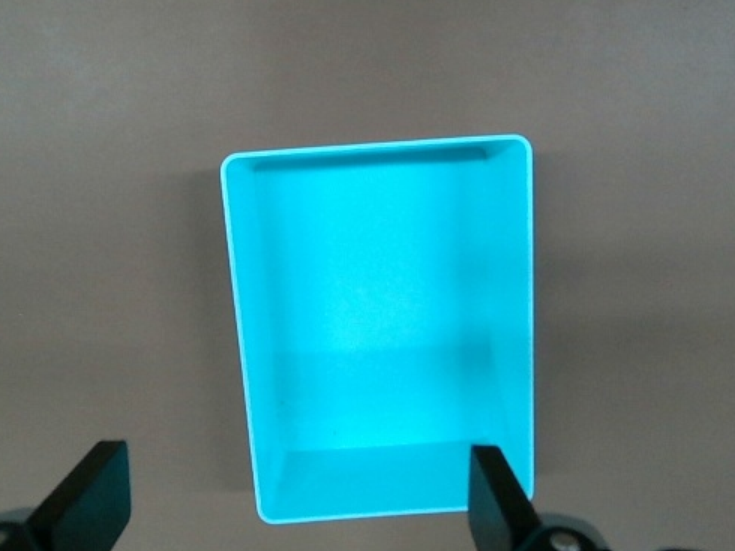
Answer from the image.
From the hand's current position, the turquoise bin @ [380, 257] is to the right.
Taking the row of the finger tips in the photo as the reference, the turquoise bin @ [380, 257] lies above it.
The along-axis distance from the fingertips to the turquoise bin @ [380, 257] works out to 15.2 inches.
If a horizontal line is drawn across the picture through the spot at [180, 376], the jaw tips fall below it.
